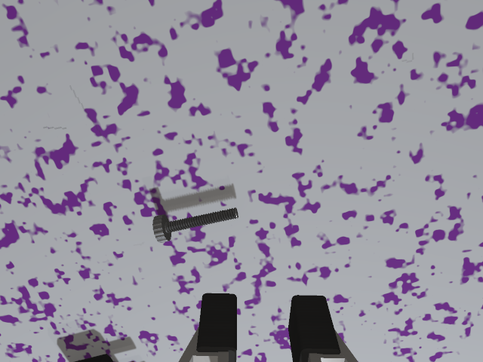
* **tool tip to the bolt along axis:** 91 mm
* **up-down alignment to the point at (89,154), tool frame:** up by 5 mm
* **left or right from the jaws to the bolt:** left
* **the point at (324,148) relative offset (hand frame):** right by 36 mm, up by 9 mm, forward by 100 mm
